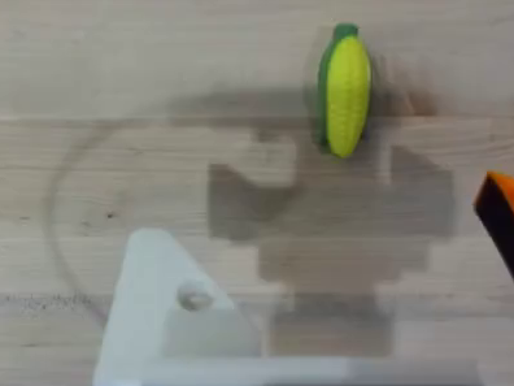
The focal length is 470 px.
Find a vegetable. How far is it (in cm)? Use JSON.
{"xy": [345, 90], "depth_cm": 32.8}
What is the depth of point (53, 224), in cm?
37.5
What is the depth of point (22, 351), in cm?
37.4
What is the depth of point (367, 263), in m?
0.37
